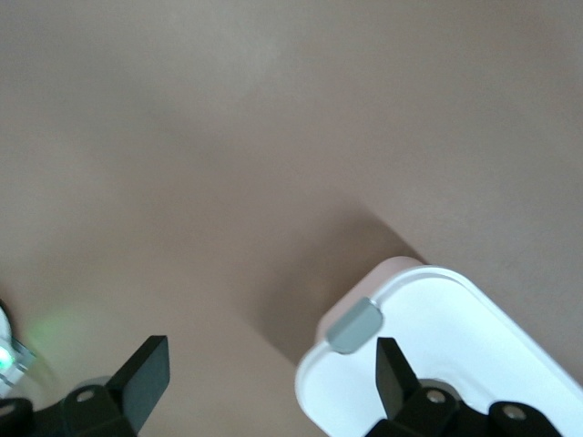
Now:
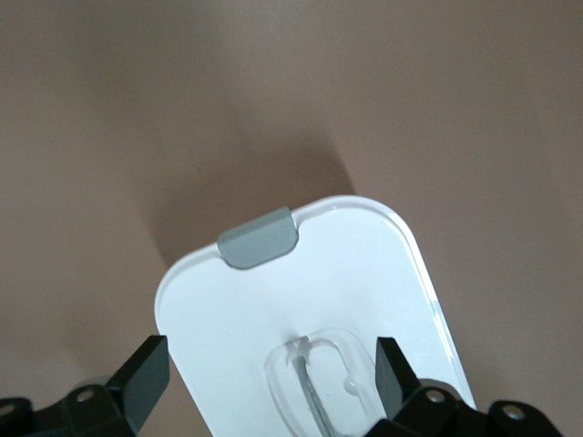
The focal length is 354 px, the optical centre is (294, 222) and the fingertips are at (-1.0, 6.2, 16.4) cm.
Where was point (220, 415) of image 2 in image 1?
out of view
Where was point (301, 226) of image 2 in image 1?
[382, 307]
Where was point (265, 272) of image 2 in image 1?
[370, 348]
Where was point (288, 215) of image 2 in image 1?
[370, 303]
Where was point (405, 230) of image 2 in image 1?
[462, 279]
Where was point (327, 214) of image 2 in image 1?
[398, 292]
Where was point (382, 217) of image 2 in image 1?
[440, 278]
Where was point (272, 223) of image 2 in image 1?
[361, 313]
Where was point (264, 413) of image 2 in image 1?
out of view
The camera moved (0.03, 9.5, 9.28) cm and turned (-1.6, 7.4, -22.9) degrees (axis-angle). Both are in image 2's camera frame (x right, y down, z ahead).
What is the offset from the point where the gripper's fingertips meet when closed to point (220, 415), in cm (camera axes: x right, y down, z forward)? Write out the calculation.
Same point in image 1: out of view, so can't triangulate
Estimated depth ≈ 32.6 cm
Right of the camera ≈ -6.8 cm
Down from the camera ≈ 18.0 cm
Offset = (right, down, depth) - fingertips = (-6.8, 18.0, 32.6) - (-1.0, 6.2, 16.4) = (-5.8, 11.8, 16.2) cm
Would closing now pinch that exact spot? no
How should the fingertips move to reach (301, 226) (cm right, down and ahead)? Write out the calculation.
Same point in image 1: (382, 307)
Lens distortion: small
Corrected for the turn = (382, 307) rotated by (1.6, -7.4, 22.9) degrees = (299, 313)
Parallax in y = 313 - 226 = 87 px
Pixels from centre = 313 - 222 = 91 px
Depth = (focal length × move down - pixels from centre × move ahead) / parallax = (354 × 9.5 - 91 × 9.28) / 87 = (3363 - 844.48) / 87 = 2518.52 / 87 = 28.9 cm
Right of the camera = (x - centre x) × depth / focal length = (301 - 294) × 28.9 / 354 = 0.6 cm
Down from the camera = (y - centre y) × depth / focal length = (226 - 222) × 28.9 / 354 = 0.3 cm
Offset = (right, down, depth) - fingertips = (0.6, 0.3, 28.9) - (-1.0, 6.2, 16.4) = (1.6, -5.9, 12.5) cm
Would closing now pinch that exact spot? no
